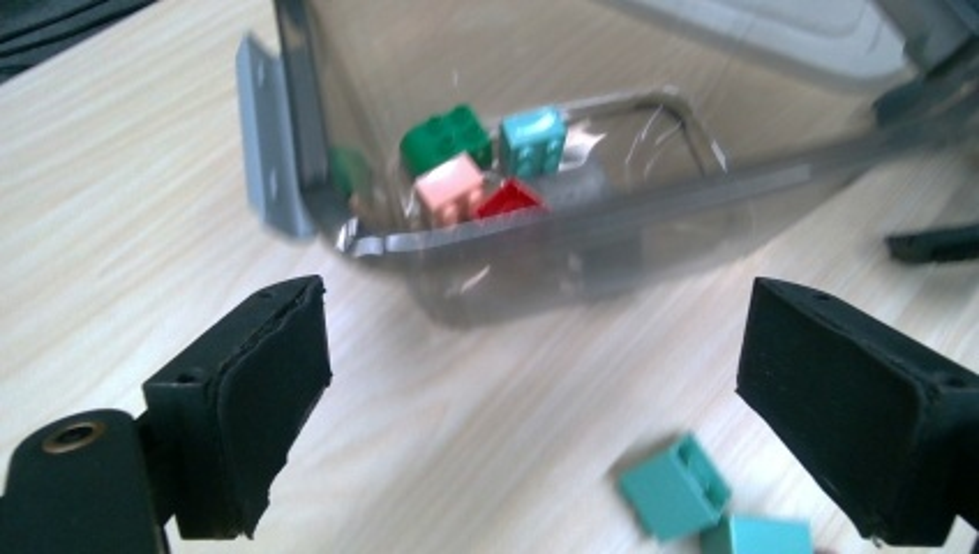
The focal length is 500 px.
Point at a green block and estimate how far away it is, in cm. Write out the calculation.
Location: (451, 135)
Edges: (399, 145), (489, 134)
Size in the image = sqrt((489 - 399)^2 + (145 - 134)^2) = 91 px
Physical size: about 5.2 cm
Distance = focal length * physical size / size in the image = 500 * 5.2 / 91 = 28.6 cm
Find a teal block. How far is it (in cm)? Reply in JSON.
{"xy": [675, 490], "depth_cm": 20.7}
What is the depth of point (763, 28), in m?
0.33
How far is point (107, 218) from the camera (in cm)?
29.2
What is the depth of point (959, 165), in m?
0.30
